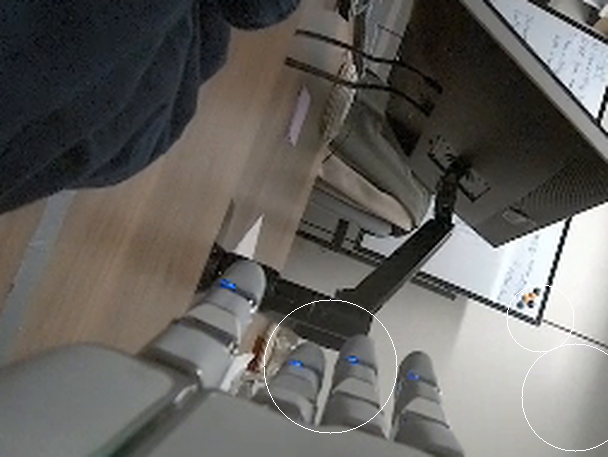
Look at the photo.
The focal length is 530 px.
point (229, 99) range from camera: 470 mm.
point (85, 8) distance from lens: 173 mm.
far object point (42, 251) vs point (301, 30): Point (301, 30).
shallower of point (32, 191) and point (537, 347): Point (32, 191).
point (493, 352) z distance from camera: 2133 mm.
